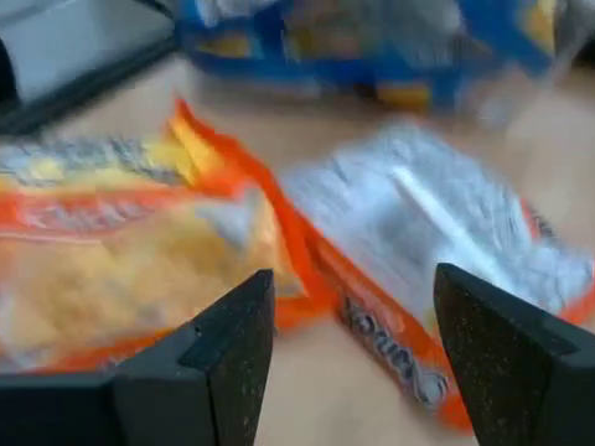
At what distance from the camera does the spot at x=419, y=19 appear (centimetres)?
20.2 cm
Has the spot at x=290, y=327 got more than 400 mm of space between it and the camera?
no
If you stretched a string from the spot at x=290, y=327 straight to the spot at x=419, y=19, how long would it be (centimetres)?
16.5 cm
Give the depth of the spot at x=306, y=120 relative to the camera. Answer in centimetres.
25.1 cm
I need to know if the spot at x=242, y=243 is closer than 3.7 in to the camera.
no
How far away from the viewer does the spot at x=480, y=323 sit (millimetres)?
78 mm
